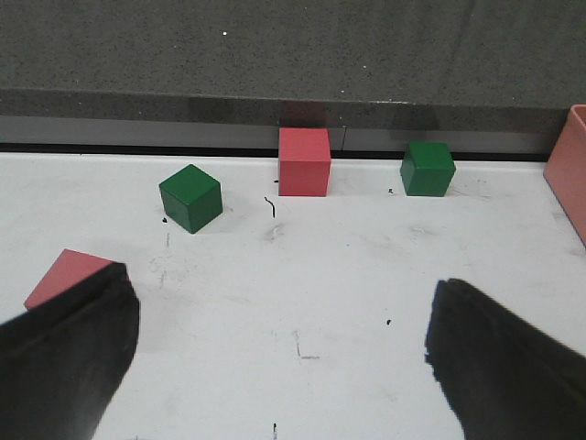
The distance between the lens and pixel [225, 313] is 0.441 m.
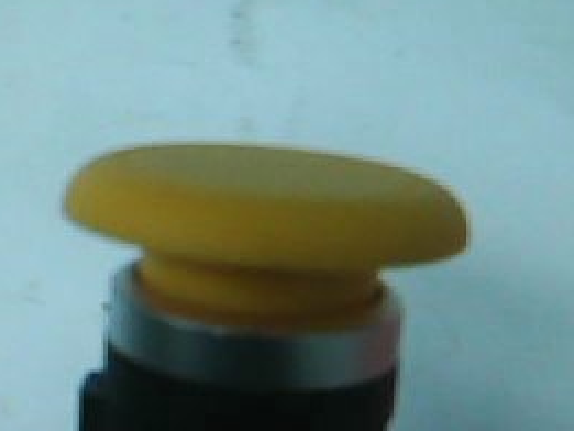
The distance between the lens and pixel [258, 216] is 0.088 m.
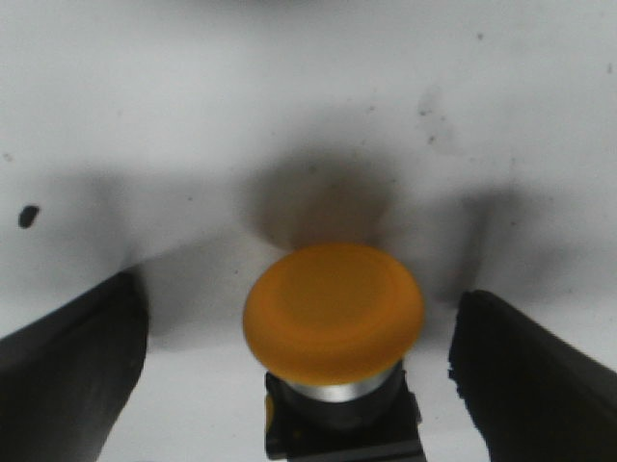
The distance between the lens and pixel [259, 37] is 0.091 m.
